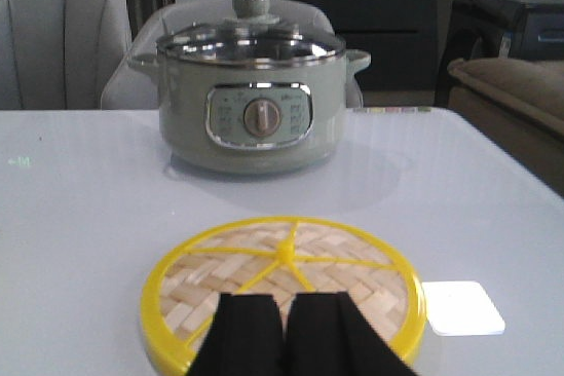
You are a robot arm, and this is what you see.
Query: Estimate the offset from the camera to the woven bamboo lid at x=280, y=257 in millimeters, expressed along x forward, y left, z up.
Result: (394, -1, -49)
